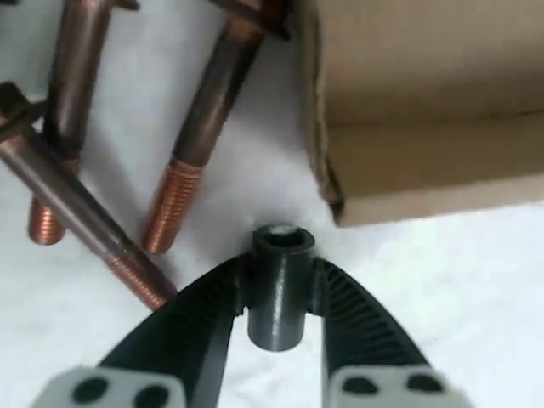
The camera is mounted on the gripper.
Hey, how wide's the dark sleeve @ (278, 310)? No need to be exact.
0.02 m or so.
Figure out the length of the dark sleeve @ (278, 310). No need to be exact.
Probably 0.04 m.
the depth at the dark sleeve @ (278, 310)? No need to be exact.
I'd estimate 0.11 m.
